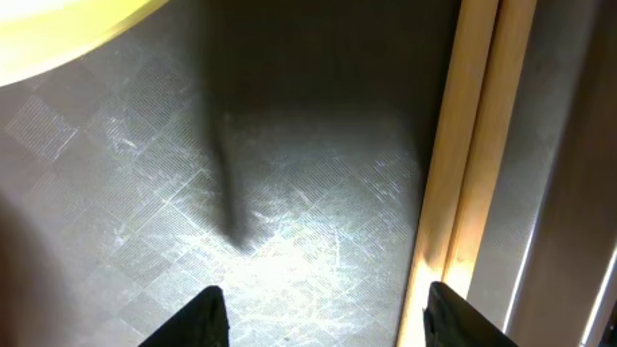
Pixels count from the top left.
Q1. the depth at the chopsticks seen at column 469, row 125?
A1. In camera coordinates, the chopsticks seen at column 469, row 125 has a depth of 0.096m.

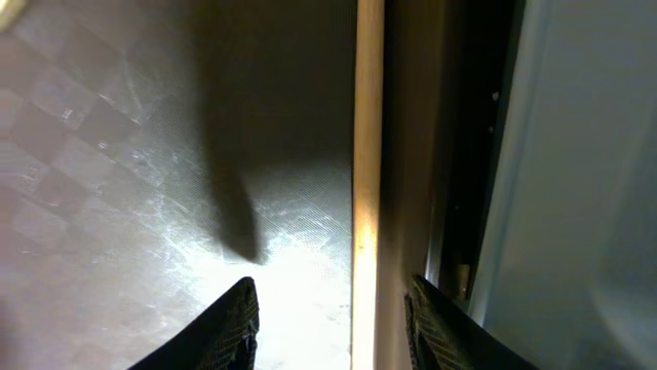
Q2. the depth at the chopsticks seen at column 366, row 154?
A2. In camera coordinates, the chopsticks seen at column 366, row 154 has a depth of 0.097m.

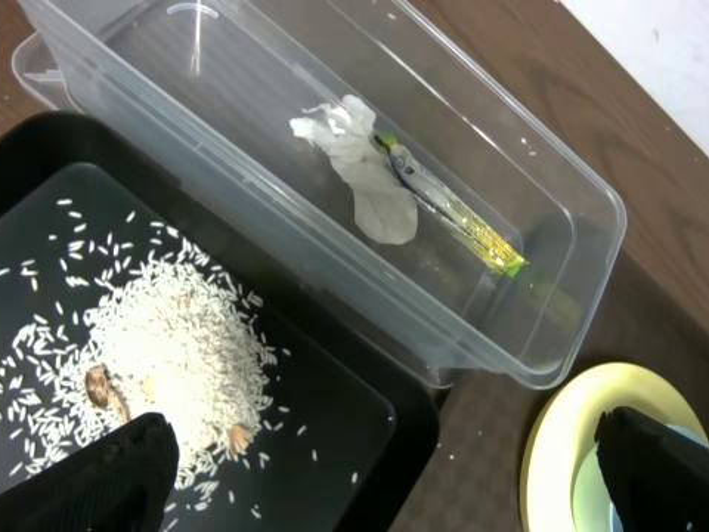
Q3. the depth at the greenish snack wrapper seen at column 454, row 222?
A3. In camera coordinates, the greenish snack wrapper seen at column 454, row 222 has a depth of 0.310m.

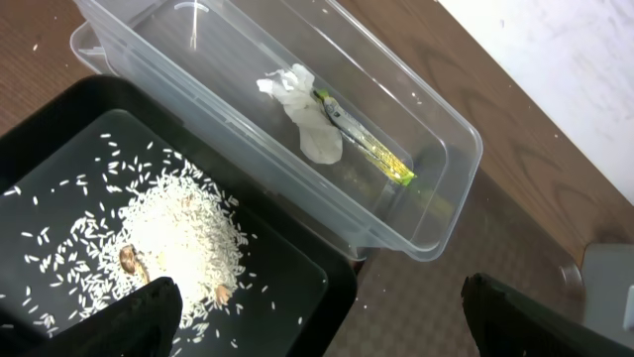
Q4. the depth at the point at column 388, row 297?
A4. In camera coordinates, the point at column 388, row 297 has a depth of 0.330m.

